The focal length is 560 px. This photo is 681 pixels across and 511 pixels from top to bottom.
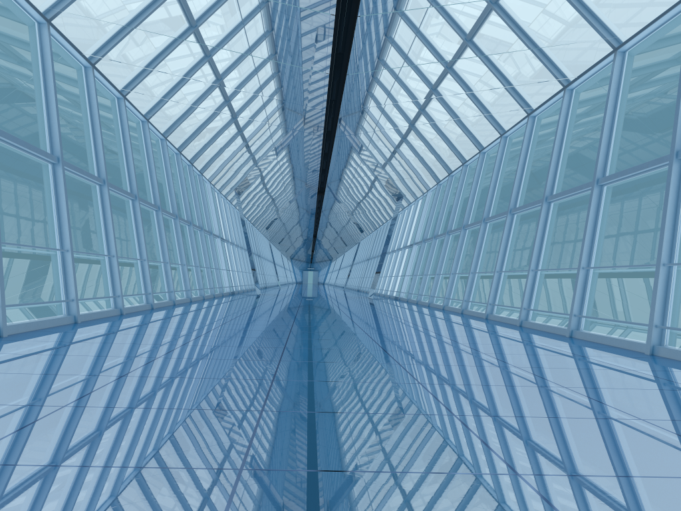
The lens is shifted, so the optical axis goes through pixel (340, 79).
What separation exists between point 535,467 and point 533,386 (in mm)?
1939

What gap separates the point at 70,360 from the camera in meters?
4.40

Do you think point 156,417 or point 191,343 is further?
point 191,343

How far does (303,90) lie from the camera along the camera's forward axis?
942cm

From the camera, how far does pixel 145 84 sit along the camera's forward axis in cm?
1140

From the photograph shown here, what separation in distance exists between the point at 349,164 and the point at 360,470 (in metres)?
13.5

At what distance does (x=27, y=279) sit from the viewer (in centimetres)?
2738

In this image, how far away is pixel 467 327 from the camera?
926 cm

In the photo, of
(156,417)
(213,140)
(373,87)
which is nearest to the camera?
(156,417)

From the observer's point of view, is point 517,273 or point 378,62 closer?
point 378,62

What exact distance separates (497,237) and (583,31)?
21.9 meters

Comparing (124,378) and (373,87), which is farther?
(373,87)

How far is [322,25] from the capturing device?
6.89m

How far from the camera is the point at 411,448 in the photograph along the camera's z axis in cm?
235

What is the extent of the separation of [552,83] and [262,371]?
849cm

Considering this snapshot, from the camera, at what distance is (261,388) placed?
11.6 ft

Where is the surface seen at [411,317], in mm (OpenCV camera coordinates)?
(1448, 4844, 11509)

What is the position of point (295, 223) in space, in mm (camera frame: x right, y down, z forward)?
(-2646, 8440, 33185)

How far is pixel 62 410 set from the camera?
2805mm

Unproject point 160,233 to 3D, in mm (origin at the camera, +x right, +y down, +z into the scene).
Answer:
(-4428, 3771, 13860)

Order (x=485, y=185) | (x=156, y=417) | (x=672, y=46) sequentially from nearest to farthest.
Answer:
(x=156, y=417)
(x=485, y=185)
(x=672, y=46)

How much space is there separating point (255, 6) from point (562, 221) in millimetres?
28324

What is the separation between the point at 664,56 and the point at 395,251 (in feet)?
98.5
